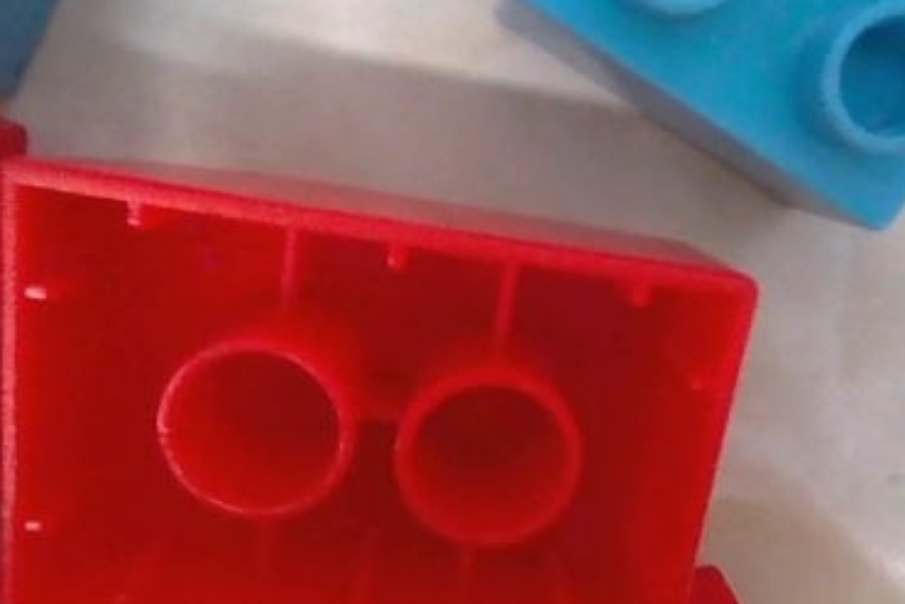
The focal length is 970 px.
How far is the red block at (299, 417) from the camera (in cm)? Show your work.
Actual size: about 4.7 cm
Edge pixels: (11, 389), (715, 459)
Size in the image = sqrt((715 - 11)^2 + (459 - 389)^2) = 707 px
Depth = focal length * actual size / size in the image = 970 * 4.7 / 707 = 6.4 cm
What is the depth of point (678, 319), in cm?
6.8
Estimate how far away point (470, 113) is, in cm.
8.1
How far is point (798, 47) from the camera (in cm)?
6.4
